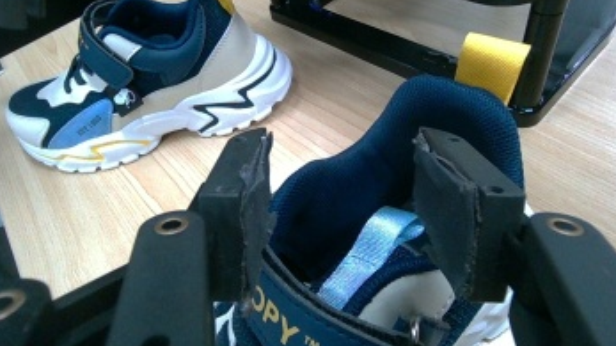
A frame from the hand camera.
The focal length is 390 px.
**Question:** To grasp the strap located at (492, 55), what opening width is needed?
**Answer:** 1.9 centimeters.

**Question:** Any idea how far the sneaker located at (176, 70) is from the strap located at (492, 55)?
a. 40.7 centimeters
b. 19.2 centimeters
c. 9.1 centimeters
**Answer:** b.

